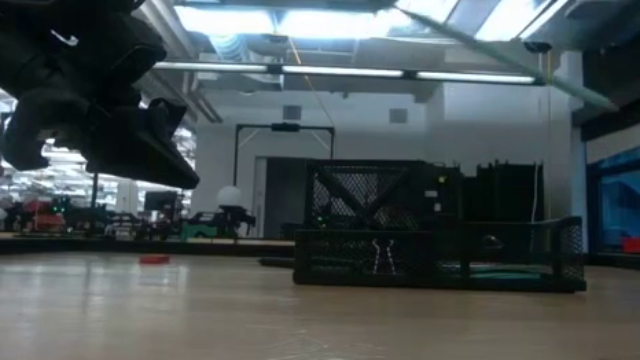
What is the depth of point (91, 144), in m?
0.338
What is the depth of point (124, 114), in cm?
33.7
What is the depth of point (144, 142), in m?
0.348
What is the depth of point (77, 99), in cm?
29.6
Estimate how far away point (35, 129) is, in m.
0.279
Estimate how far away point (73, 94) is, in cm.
29.2
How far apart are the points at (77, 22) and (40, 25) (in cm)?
5.3
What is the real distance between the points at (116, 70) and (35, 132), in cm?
9.4
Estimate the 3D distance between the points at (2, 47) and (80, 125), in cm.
10.3
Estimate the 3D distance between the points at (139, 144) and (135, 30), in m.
0.086
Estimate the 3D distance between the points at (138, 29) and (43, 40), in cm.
8.8
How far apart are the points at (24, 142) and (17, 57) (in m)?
0.112
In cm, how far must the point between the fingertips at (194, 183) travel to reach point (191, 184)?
0.4
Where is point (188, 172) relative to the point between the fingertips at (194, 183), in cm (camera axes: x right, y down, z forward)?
-0.3, -0.9, -0.5
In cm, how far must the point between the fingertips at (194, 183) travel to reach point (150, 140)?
4.7
